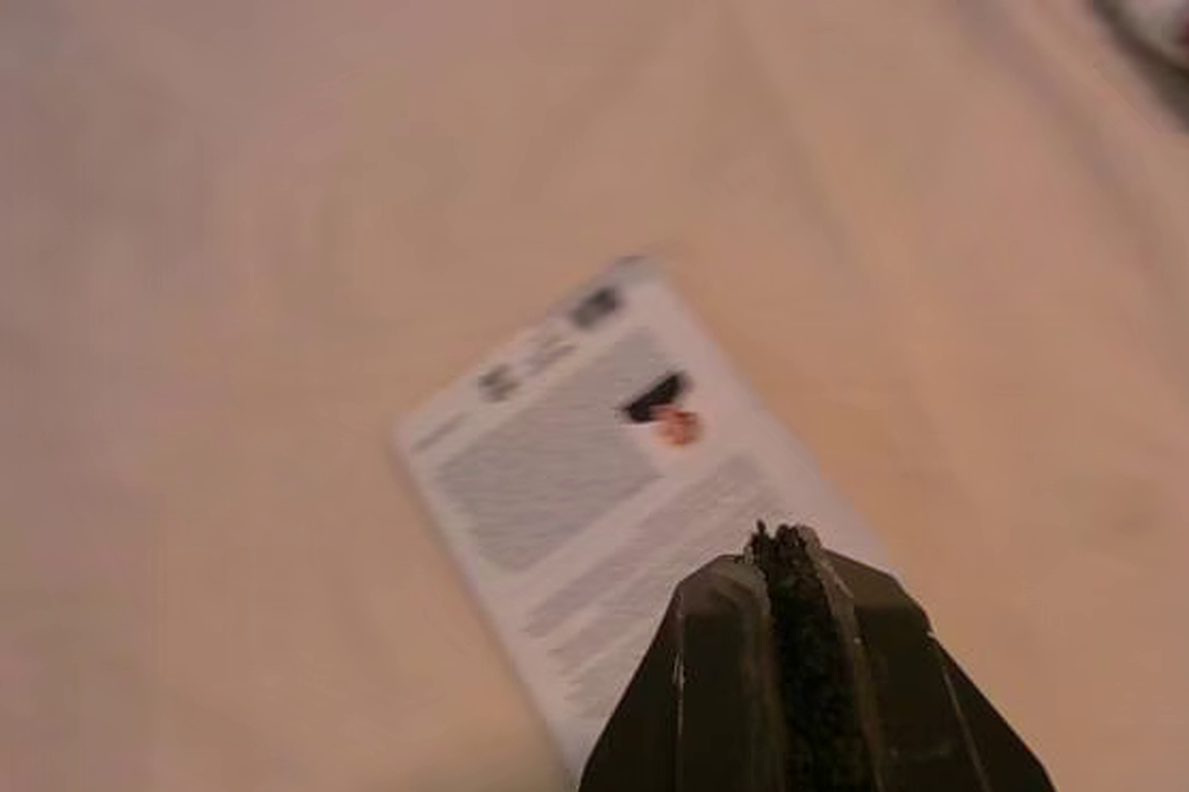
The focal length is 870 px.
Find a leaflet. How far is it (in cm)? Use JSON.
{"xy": [622, 492], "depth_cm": 31.5}
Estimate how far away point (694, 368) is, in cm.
33.0
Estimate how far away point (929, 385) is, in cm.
32.0
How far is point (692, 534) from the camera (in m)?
0.305
